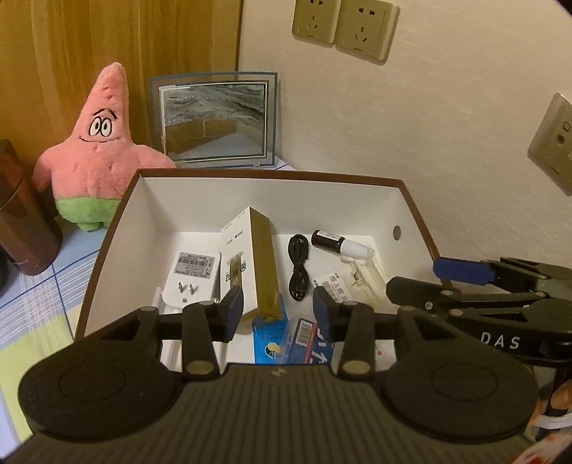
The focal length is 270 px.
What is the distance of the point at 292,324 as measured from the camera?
10.38 inches

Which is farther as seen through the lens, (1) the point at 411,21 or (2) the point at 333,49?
(2) the point at 333,49

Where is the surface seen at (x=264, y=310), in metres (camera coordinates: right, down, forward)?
(-0.013, 0.081, 0.250)

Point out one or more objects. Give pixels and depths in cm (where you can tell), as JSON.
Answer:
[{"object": "brown-rimmed white box", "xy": [408, 199], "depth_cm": 31.1}, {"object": "white cap", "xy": [354, 248], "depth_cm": 34.2}, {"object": "pink star plush", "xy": [96, 150], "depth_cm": 28.6}, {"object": "white plug adapter", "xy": [189, 273], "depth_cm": 29.7}, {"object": "brown canister", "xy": [18, 213]}, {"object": "gold carton", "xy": [262, 264], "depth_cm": 28.6}]

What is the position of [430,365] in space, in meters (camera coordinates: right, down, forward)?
(0.040, 0.036, 0.054)

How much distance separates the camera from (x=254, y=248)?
0.955ft

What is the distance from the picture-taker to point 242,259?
291 millimetres

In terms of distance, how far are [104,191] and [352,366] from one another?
1.171 feet

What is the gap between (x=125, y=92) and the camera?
31.3 centimetres

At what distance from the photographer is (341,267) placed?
367mm

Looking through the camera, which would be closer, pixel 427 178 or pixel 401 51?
pixel 401 51

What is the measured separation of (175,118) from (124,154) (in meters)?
0.124

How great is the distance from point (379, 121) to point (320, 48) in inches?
5.77

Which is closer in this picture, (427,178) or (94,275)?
(94,275)

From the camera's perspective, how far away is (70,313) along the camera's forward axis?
0.874 ft

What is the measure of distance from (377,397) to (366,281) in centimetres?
29.6

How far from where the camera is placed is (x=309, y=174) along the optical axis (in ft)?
1.031

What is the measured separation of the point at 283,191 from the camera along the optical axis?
0.328 metres
